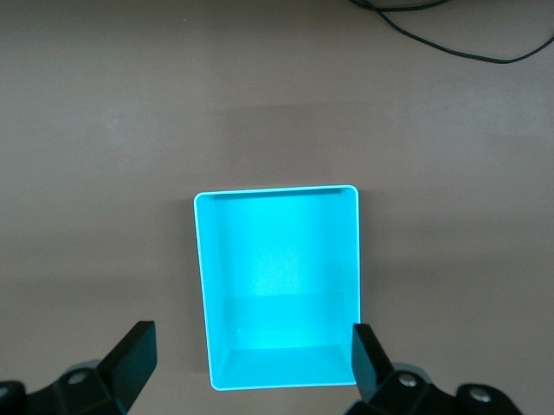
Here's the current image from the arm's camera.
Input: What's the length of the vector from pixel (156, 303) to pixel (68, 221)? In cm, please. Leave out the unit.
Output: 21.2
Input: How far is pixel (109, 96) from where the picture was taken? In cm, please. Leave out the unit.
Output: 55.9
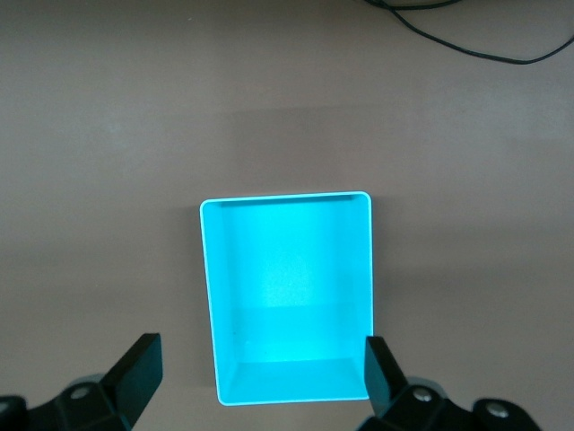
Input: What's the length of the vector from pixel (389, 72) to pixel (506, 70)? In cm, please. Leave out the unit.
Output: 18.4
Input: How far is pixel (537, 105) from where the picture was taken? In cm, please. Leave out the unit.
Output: 54.9
